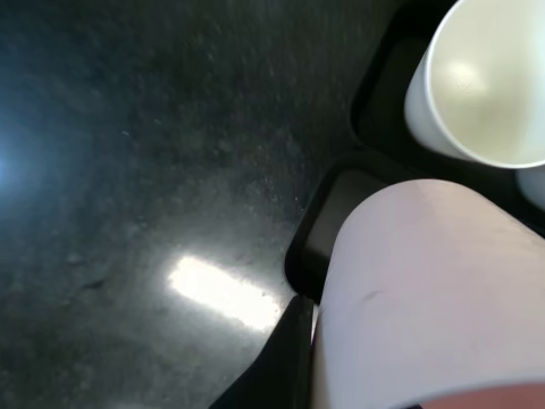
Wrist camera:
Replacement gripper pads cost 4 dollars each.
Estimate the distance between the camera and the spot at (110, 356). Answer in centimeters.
25.2
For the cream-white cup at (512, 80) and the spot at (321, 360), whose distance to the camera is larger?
cream-white cup at (512, 80)
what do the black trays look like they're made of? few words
Probably black plastic
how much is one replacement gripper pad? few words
4 dollars
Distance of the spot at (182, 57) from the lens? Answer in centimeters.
23.5
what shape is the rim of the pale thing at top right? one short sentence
Its rim is round.
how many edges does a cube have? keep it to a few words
12 edges
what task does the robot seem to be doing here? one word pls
Pick-and-place
